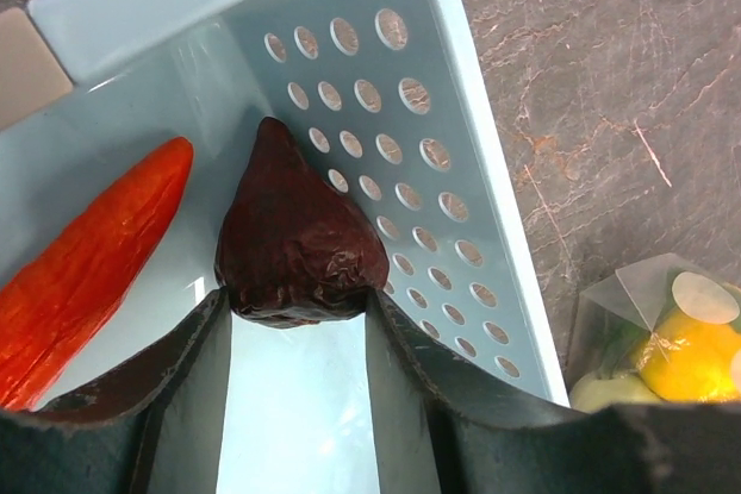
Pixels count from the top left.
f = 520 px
**Will moving the gripper forward by 4 in overshoot the basket at <201, 41> at the fingertips? Yes or no?**
yes

**Does the orange carrot lie to the right of the gripper in the frame? Yes or no?**
no

**The orange carrot is the target. Which way does the basket at <201, 41> have to move in the image to reach it, right or left?**
left

